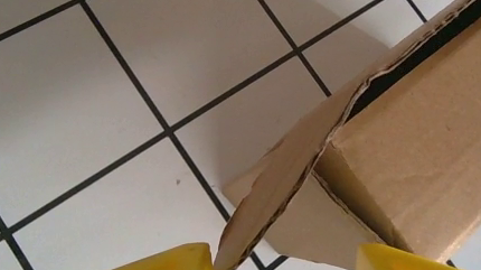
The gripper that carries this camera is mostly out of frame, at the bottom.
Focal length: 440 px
the box at (480, 90) ahead of fingertips along the tool axis: 0.056 metres
sideways offset of the box at (480, 90) from fingertips: 0.061 metres to the right
